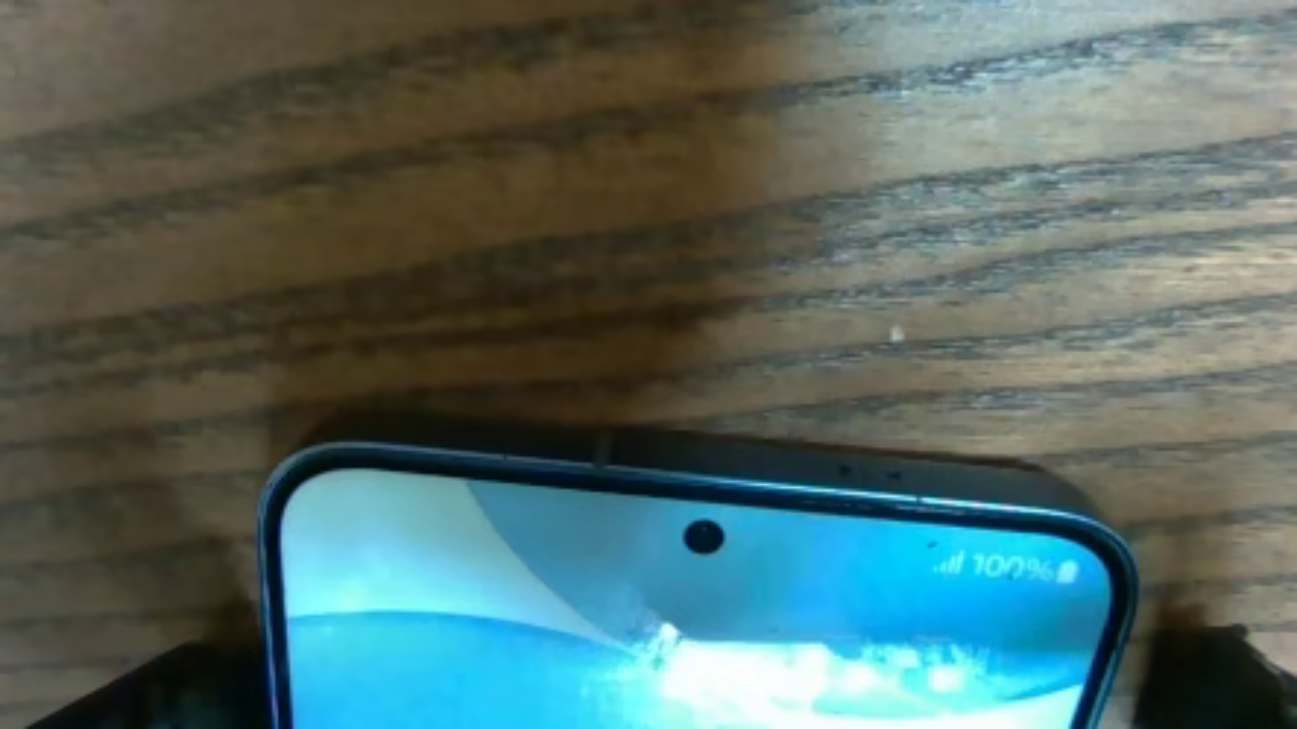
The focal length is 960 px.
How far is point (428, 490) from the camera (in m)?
0.08
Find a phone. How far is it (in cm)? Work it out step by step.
Position in the image: (674, 660)
Endpoints: (270, 657), (1116, 657)
Apparent size = 1116 - 270 = 846 px
Physical size: about 7.8 cm
Depth = focal length * physical size / apparent size = 960 * 7.8 / 846 = 8.9 cm
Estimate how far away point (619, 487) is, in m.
0.08
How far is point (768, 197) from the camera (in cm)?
7.8
